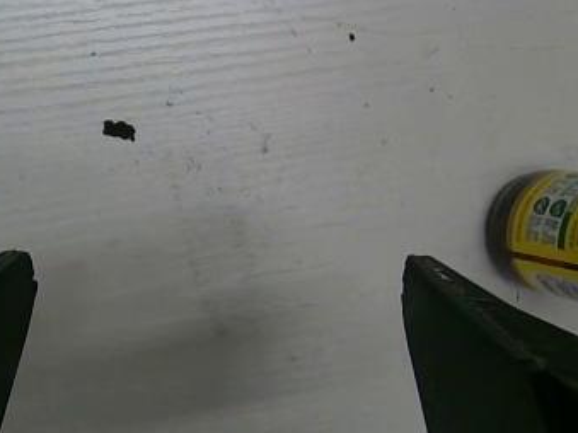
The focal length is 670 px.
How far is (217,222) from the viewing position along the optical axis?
0.222m

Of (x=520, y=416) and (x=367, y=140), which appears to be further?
(x=367, y=140)

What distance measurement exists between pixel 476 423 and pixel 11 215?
153 mm

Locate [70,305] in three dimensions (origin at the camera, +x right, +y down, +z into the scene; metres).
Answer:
(-0.070, 0.029, 0.211)

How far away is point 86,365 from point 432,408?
0.125 m

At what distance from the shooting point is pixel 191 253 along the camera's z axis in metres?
0.221

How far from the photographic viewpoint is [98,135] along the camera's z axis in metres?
0.208

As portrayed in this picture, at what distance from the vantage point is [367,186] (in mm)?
238

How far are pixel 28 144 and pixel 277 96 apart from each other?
0.269 feet

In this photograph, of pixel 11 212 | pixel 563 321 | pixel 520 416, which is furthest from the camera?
pixel 563 321

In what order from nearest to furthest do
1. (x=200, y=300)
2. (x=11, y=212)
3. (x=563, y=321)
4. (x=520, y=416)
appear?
(x=520, y=416), (x=11, y=212), (x=200, y=300), (x=563, y=321)

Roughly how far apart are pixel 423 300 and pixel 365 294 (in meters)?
0.106

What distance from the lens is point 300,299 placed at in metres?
0.234

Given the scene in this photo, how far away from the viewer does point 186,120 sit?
216 millimetres

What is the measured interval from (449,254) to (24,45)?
0.163 metres

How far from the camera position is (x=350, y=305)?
0.240 metres

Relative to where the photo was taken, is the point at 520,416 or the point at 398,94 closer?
the point at 520,416

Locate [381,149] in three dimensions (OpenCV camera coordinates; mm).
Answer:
(32, -24, 238)

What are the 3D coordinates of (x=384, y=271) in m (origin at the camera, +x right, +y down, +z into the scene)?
(0.034, 0.020, 0.243)

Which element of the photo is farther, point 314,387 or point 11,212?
point 314,387

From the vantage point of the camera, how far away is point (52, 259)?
0.207 metres

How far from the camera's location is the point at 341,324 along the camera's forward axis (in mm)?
240

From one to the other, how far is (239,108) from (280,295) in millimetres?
65
